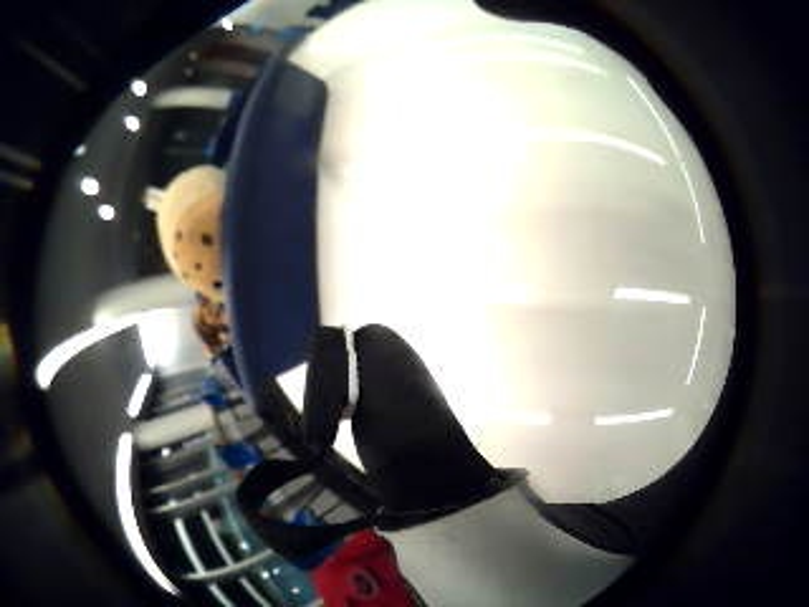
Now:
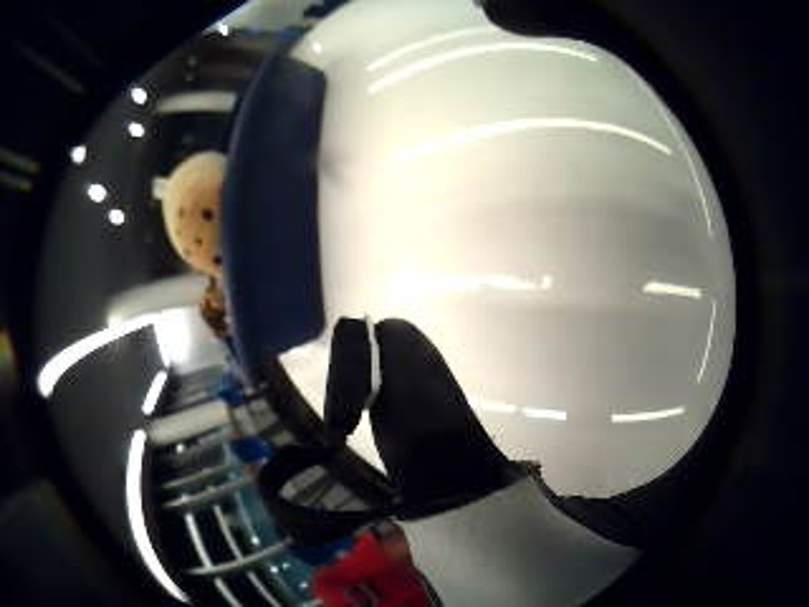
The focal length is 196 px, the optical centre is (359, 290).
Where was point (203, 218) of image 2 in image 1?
[202, 243]
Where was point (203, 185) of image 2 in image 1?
[202, 206]
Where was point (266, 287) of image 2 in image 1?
[266, 310]
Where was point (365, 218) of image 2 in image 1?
[364, 246]
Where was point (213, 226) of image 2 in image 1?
[213, 251]
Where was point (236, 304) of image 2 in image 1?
[238, 329]
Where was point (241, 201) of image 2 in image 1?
[242, 224]
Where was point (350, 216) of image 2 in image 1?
[349, 241]
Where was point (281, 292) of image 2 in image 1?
[281, 314]
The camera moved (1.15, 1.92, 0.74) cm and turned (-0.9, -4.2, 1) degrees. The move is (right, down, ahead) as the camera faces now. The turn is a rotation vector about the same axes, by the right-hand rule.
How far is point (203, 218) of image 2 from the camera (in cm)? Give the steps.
Same point in image 1: (202, 243)
Lens distortion: too large to triangulate
Estimated depth ≈ 12.5 cm
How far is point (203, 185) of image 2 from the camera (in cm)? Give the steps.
Same point in image 1: (202, 206)
Lens distortion: too large to triangulate
Estimated depth ≈ 12.1 cm
